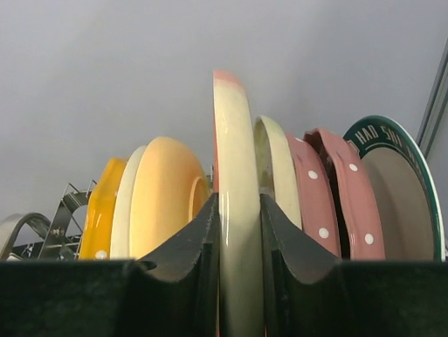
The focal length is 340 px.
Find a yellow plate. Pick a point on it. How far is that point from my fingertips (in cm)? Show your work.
Where the fingertips would meet: at (241, 202), depth ≈ 14.9 cm
Yellow plate: at (95, 243), depth ≈ 22.0 cm
Forward = object depth − fingertip depth = 22.0 − 14.9 = 7.1 cm
Right of the fingertips ≈ -9.5 cm
Down from the fingertips ≈ 3.6 cm
Straight-line distance = √(forward² + right² + down²) = √(7.1² + (-9.5)² + 3.6²) = 12.4 cm
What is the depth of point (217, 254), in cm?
10.1
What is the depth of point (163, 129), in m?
0.64
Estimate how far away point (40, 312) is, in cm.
3.1
